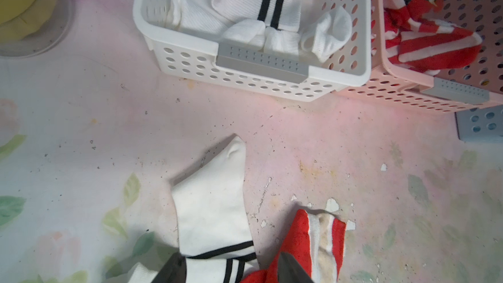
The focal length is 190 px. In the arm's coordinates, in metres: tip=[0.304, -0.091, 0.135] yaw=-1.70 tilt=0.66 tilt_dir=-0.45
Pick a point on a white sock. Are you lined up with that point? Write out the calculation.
White sock: at (210, 208)
Spot straight below the gripper: (206, 211)
Gap right in the picture ≈ 0.005 m
Gap up in the picture ≈ 0.003 m
Picture right, in the arm's axes = (cos(yaw), sin(yaw)) = (cos(-1.70), sin(-1.70)) = (-0.129, -0.992)
Picture up, in the arm's axes = (-sin(yaw), cos(yaw)) = (0.992, -0.129)
Move = gap right · picture right + gap up · picture up = 0.005 · (-0.129, -0.992) + 0.003 · (0.992, -0.129) = (0.002, -0.005) m
Goal = tip + move = (0.304, -0.091) + (0.002, -0.005) = (0.306, -0.096) m
Distance to move = √(0.002² + (-0.005)²) = 0.005 m
Lined up (within 0.02 m)? 0.005 < 0.02, so yes
